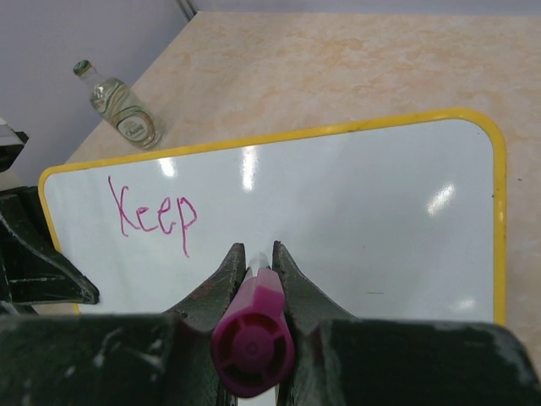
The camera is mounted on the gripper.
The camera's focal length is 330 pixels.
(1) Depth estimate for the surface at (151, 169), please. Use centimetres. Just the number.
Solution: 24.5
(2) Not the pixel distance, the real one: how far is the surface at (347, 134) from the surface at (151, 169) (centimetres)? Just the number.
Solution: 14.3
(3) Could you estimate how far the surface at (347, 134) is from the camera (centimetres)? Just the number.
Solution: 19.6
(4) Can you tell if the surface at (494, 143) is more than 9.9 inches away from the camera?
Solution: No
